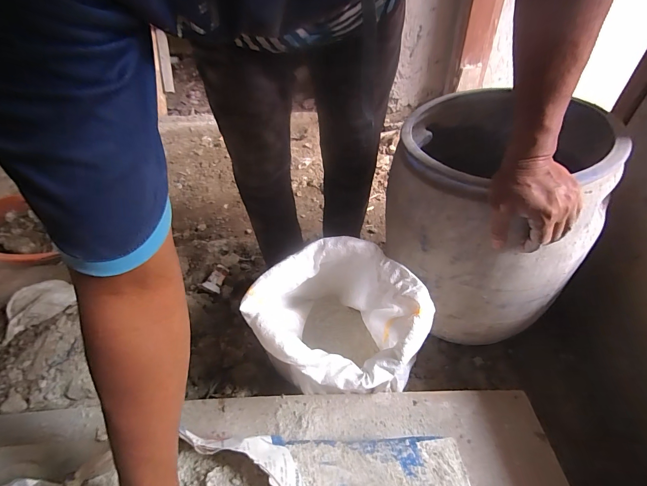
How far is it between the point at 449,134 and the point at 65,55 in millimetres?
717

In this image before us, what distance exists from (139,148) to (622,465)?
908 mm

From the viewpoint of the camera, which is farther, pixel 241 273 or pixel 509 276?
pixel 241 273

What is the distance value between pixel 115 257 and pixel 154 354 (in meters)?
0.106

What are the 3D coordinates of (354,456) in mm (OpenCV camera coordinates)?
(48, 327, 471)

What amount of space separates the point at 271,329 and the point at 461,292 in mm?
351

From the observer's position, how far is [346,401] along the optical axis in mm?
622

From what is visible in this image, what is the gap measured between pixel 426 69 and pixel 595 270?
3.477 feet

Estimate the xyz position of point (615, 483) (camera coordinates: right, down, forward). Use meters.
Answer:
(0.542, 0.447, 0.570)

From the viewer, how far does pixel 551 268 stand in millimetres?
490

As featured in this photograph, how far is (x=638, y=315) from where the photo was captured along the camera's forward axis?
563mm

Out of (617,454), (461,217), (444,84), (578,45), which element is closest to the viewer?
(578,45)

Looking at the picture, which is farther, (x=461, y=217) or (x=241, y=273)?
(x=241, y=273)

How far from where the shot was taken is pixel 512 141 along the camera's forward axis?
0.385 m

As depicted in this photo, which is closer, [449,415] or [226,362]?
[449,415]

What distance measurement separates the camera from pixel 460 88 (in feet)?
4.099

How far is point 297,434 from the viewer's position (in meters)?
0.574

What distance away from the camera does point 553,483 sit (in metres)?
0.513

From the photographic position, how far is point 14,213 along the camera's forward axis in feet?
3.504

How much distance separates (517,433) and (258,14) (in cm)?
74.7

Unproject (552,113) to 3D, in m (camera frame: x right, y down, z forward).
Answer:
(0.261, -0.147, 0.349)

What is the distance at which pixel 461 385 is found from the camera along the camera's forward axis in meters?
0.726

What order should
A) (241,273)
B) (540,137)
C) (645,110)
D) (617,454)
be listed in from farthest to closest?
1. (241,273)
2. (617,454)
3. (645,110)
4. (540,137)
